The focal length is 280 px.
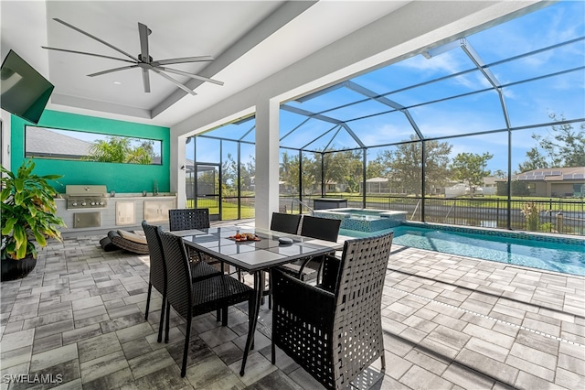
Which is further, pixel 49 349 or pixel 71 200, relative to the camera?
pixel 71 200

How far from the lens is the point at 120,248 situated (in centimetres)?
490

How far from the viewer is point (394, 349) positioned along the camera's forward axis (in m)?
2.01

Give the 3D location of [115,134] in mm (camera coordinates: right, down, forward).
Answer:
(-4876, -1676, 7633)

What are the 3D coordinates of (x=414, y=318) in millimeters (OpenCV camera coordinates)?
(1095, 1103, 2484)

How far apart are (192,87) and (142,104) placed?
8.20 ft

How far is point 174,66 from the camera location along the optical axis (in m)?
4.71

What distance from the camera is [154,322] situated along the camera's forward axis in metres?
2.40

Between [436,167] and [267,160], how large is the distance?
601 cm

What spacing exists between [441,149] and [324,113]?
3646 mm

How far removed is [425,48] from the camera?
10.1ft

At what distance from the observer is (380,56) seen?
3225 millimetres

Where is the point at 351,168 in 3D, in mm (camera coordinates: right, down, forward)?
(2148, -949, 10086)

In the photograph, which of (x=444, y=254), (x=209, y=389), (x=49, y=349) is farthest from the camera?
(x=444, y=254)

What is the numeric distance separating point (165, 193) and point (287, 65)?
566cm

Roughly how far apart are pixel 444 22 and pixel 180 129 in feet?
23.1

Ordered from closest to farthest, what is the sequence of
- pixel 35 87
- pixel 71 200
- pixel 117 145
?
pixel 35 87 → pixel 71 200 → pixel 117 145

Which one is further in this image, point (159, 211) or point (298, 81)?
point (159, 211)

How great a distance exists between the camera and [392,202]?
30.2 ft

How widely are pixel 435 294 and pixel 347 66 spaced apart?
9.41 feet

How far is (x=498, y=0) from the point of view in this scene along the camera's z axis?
2303 millimetres

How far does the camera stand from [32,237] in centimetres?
564

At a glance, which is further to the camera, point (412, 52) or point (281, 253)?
point (412, 52)
